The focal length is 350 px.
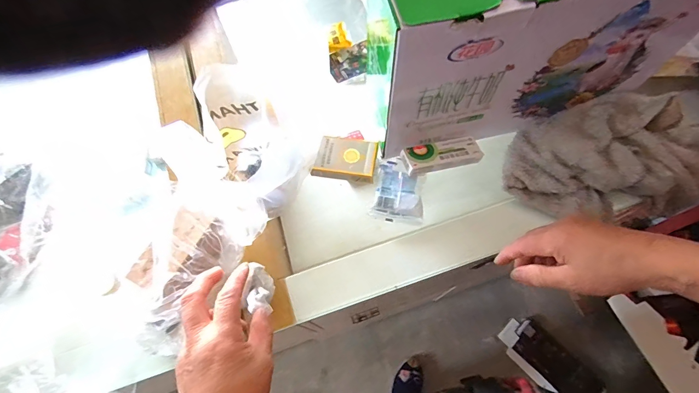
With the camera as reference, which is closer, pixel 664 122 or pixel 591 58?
pixel 591 58

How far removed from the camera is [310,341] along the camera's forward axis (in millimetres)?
1208

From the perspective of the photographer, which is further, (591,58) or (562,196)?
(562,196)

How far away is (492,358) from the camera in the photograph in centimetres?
123.0

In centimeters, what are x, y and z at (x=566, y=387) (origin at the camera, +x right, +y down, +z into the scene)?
(70.4, 62.0, 115.3)

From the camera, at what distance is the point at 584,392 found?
1.137 meters

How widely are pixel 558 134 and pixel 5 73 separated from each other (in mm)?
1479

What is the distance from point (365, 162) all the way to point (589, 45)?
28.1 cm

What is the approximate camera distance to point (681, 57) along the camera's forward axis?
492 mm

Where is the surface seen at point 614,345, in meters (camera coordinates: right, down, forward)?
(0.857, 0.481, 1.148)

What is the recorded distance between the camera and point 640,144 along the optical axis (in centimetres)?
44.7

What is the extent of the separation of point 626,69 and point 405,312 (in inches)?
40.90

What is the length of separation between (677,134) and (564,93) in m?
0.165

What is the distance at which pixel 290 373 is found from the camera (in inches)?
45.37

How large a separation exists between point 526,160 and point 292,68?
52.0cm

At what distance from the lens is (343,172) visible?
0.478 m

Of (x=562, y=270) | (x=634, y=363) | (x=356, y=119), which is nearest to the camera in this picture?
(x=562, y=270)

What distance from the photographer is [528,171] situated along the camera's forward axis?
463 mm

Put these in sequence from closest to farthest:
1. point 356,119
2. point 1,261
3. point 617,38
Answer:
point 617,38, point 1,261, point 356,119

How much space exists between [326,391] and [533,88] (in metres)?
1.104

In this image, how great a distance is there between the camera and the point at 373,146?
1.599 ft

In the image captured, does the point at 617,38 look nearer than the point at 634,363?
Yes

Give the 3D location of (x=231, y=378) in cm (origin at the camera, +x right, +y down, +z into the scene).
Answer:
(-9.3, 14.3, 27.9)
